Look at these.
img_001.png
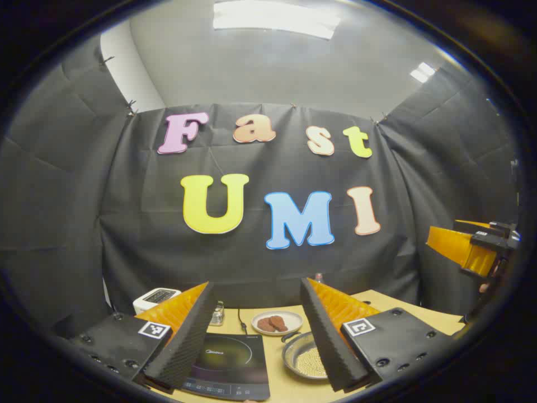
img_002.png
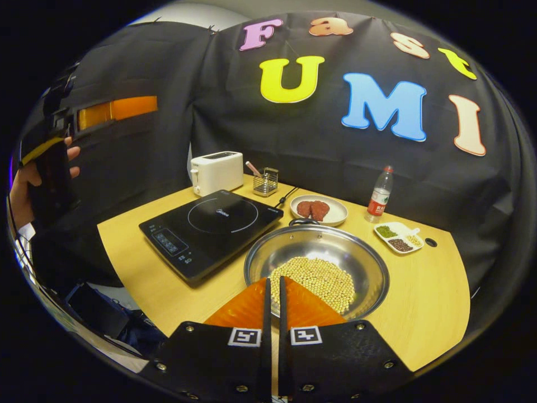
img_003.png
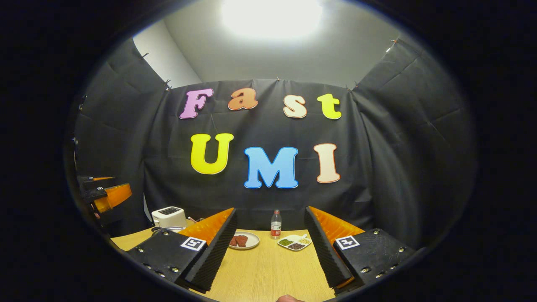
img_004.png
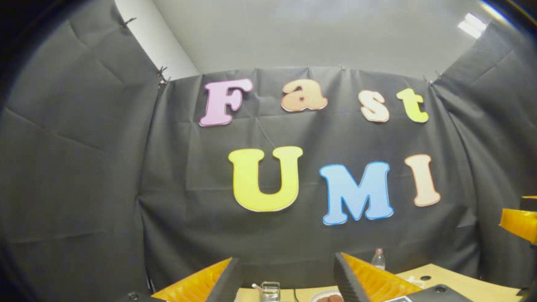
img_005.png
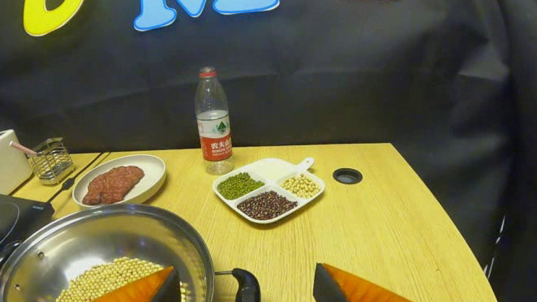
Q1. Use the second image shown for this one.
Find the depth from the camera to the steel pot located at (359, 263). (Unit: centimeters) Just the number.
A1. 34.6

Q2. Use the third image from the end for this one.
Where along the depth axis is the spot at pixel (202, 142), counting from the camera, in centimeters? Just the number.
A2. 88.5

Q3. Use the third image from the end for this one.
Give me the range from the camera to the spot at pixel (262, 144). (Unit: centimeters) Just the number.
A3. 90.2

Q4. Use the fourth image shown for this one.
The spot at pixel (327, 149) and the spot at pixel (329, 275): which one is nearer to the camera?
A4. spot at pixel (329, 275)

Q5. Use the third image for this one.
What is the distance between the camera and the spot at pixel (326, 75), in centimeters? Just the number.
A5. 202.7

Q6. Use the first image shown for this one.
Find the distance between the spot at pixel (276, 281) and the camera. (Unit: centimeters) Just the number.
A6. 81.9

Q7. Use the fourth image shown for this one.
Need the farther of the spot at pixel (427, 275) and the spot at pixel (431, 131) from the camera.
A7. spot at pixel (431, 131)

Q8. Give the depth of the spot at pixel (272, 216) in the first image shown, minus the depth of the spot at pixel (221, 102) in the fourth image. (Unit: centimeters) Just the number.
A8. -21.0

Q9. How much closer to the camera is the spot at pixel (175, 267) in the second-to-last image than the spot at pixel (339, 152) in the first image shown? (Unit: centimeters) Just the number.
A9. 36.2

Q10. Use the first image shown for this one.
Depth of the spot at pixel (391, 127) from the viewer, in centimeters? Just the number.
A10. 120.9

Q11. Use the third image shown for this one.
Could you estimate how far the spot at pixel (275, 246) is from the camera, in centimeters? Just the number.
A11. 56.4

